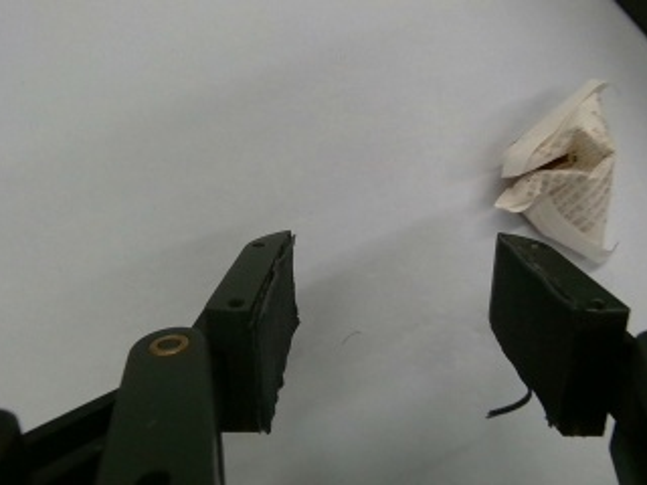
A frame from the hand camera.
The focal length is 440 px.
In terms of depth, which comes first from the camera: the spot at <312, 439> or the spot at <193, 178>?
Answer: spot at <312, 439>
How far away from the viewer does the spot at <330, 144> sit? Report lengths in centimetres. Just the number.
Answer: 14.1
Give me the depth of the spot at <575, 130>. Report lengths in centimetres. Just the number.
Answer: 10.9
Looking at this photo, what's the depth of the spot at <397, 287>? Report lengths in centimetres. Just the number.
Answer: 12.7
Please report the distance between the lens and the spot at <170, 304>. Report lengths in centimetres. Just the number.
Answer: 12.8
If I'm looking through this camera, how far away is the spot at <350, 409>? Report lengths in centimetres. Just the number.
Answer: 11.8
